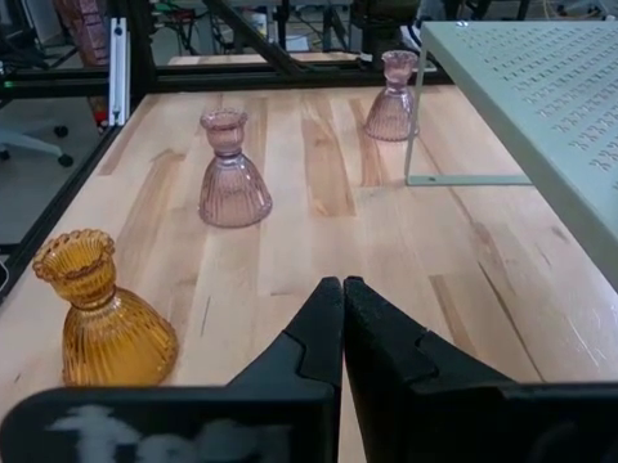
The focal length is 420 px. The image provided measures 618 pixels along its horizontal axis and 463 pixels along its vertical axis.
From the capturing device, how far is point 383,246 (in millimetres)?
349

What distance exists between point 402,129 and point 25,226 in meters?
1.732

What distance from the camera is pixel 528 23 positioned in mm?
323

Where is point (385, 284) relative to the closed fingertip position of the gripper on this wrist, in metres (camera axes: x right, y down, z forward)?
(0.046, 0.022, 0.206)

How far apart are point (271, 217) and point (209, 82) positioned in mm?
344

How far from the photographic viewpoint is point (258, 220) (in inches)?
14.89

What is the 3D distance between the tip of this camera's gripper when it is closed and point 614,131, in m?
0.147

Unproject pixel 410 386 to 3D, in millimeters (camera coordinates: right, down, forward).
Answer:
(14, 22, 60)

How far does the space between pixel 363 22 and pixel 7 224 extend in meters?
1.727

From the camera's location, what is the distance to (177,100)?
0.602 meters

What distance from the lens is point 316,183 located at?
427 mm

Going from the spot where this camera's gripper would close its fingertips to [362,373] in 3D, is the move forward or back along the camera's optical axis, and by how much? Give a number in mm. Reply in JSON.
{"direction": "back", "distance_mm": 24}

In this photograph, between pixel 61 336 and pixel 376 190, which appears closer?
pixel 61 336

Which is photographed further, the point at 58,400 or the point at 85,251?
the point at 85,251

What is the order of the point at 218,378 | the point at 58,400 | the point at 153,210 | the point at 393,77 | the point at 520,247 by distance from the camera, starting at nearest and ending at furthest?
the point at 58,400
the point at 218,378
the point at 520,247
the point at 153,210
the point at 393,77

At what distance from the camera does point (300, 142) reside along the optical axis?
49.7cm

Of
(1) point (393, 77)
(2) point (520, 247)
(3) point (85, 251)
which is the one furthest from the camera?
(1) point (393, 77)

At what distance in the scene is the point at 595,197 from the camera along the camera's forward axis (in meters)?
0.137

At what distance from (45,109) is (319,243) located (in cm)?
290.9

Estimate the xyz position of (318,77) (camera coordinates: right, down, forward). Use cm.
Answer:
(1.5, -23.1, 63.1)

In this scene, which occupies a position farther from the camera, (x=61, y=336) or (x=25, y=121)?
(x=25, y=121)

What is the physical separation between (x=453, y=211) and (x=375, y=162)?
0.363 feet

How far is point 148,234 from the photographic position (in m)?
0.366

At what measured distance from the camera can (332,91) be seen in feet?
2.038

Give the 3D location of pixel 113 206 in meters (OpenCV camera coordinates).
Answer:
(-0.186, -0.024, 0.401)

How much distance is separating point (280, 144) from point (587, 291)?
33.7 cm

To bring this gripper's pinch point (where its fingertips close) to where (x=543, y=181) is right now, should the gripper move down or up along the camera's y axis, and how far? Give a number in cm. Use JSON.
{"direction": "up", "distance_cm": 3.6}
